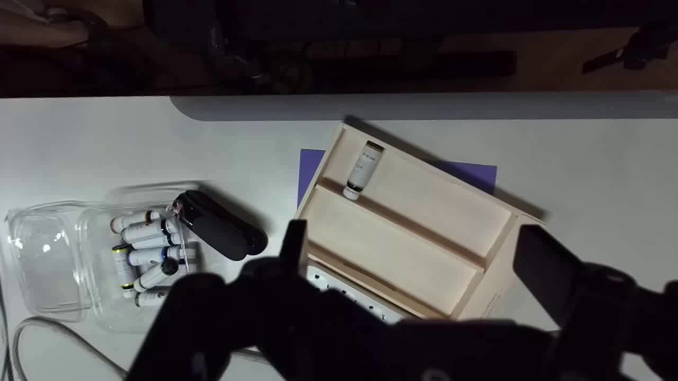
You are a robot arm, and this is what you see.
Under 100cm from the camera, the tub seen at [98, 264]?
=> yes
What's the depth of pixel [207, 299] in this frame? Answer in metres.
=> 0.101m
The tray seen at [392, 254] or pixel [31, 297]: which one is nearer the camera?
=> the tray seen at [392, 254]
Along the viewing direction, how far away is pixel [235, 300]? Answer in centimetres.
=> 11.1cm
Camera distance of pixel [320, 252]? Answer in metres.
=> 0.534m
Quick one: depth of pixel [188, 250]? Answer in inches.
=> 21.7in
